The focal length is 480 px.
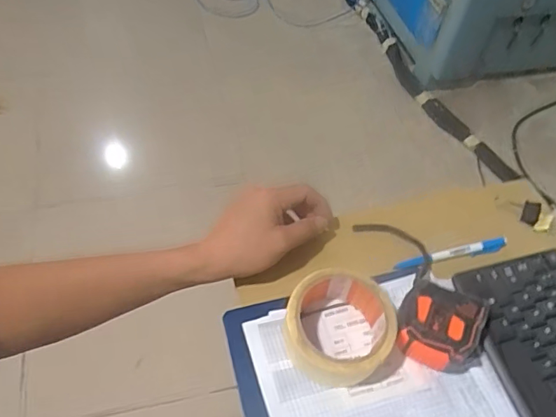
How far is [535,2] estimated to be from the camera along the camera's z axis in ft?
6.558

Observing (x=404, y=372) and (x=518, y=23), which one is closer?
(x=404, y=372)

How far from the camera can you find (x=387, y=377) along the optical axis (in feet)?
1.488

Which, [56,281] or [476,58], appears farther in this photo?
[476,58]

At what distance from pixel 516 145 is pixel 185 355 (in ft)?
6.562

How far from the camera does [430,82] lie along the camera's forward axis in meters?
2.413

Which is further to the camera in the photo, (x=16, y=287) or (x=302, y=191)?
(x=302, y=191)

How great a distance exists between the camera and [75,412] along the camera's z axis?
1465 millimetres

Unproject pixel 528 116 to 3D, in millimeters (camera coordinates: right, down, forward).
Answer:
(1273, -466, 2453)

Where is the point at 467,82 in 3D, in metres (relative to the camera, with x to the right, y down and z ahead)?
(0.956, -0.632, 2.434)

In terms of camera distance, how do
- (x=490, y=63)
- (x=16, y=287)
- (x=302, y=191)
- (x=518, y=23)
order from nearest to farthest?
(x=16, y=287), (x=302, y=191), (x=518, y=23), (x=490, y=63)

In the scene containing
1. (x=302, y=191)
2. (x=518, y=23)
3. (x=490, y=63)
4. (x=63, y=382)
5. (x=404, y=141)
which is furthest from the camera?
(x=404, y=141)

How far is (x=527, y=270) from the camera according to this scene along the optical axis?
51.8 centimetres

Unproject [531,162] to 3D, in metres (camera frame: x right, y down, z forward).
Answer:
(1.336, -0.243, 2.547)

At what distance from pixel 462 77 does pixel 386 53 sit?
0.439 meters

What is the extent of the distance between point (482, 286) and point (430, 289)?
79 mm

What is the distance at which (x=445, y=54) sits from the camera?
230.7 cm

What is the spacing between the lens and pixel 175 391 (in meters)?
1.494

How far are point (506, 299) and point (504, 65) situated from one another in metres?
2.182

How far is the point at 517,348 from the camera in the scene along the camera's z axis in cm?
46.8

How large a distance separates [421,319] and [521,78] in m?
2.451

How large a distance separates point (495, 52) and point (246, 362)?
2240 millimetres

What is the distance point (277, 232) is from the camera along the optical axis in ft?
1.615
